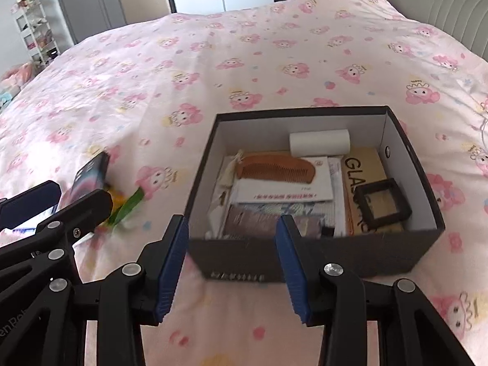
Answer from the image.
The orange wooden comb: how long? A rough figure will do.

about 12 centimeters

